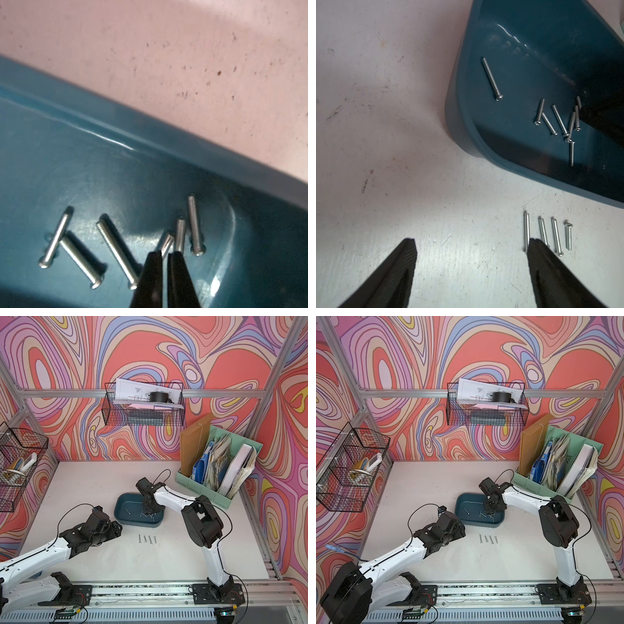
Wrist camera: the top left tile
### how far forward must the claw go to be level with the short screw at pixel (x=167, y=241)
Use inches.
Approximately 0.7 in

